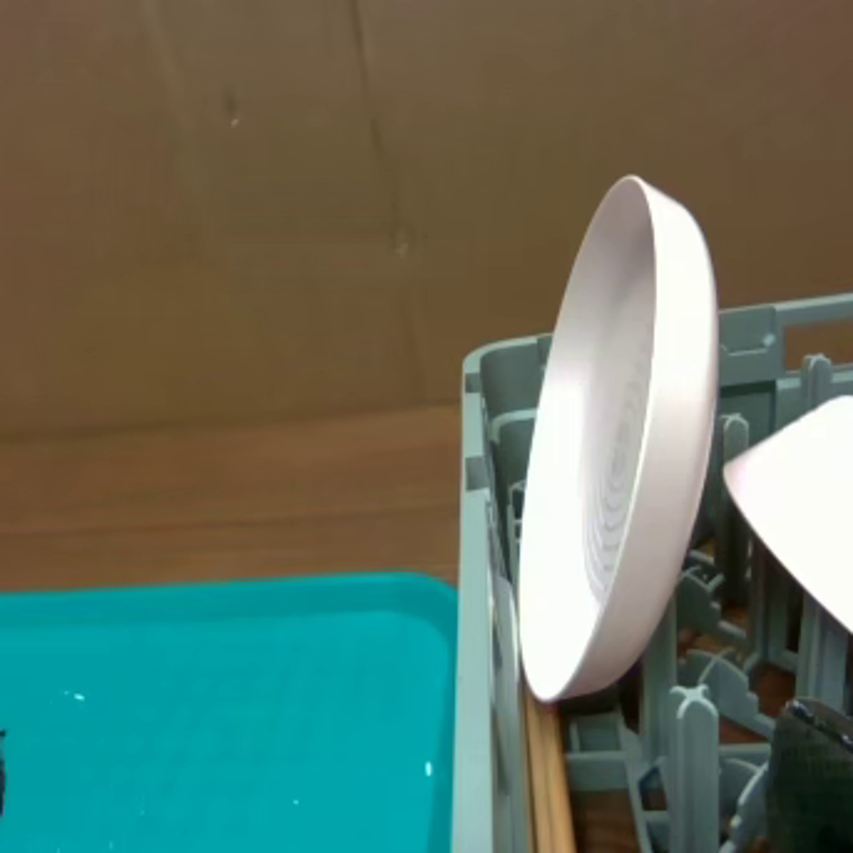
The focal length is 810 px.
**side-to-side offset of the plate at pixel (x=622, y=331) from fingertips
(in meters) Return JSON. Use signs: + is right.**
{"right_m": 0.100}

